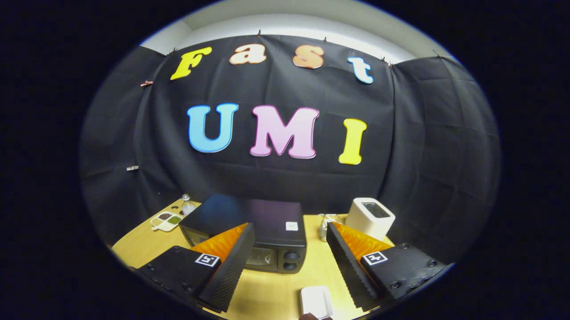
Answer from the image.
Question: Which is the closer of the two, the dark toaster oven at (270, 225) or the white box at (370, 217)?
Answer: The dark toaster oven

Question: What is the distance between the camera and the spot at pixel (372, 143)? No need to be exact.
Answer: About 86 centimetres

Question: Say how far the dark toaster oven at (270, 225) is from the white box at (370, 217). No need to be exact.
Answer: About 34 centimetres

